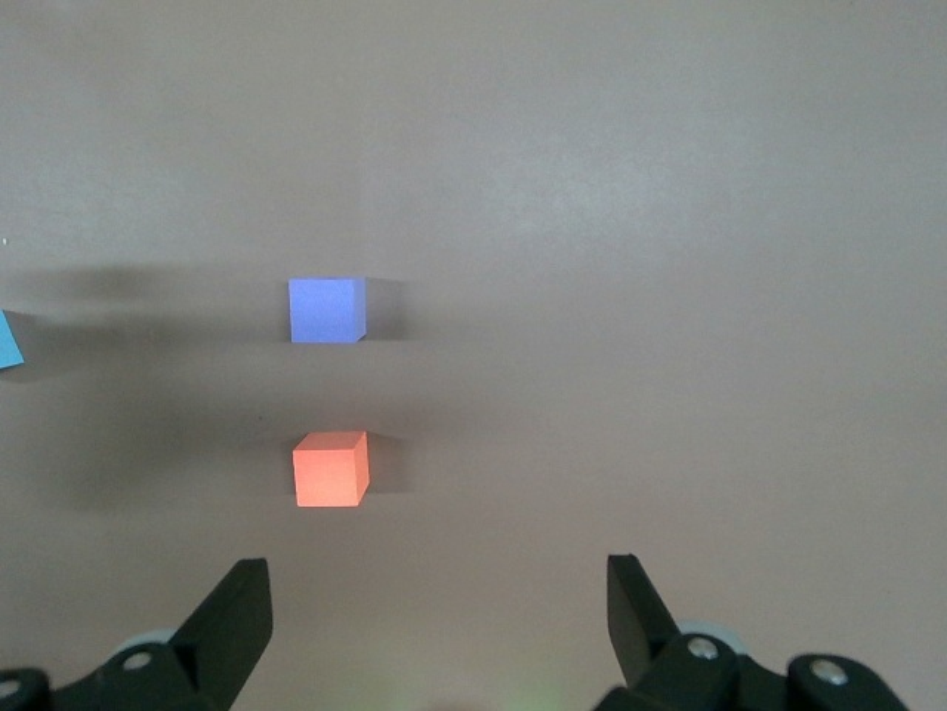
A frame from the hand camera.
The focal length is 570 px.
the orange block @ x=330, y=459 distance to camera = 0.565 m
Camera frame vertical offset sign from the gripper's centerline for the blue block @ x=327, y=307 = up
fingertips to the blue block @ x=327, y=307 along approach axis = 0.384 m
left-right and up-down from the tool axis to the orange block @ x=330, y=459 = 0.130 m left / 0.087 m down
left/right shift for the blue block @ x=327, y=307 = 0.126 m left
